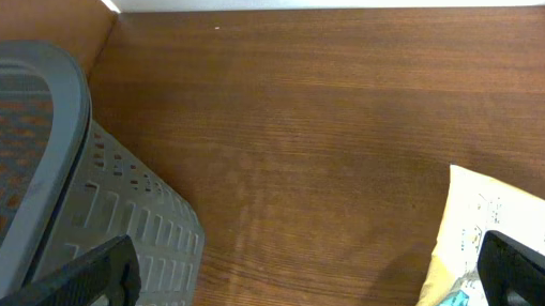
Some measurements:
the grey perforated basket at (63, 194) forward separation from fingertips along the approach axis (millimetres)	72
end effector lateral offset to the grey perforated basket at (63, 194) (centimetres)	12.6 left
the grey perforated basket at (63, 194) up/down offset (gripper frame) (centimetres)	3.4 down
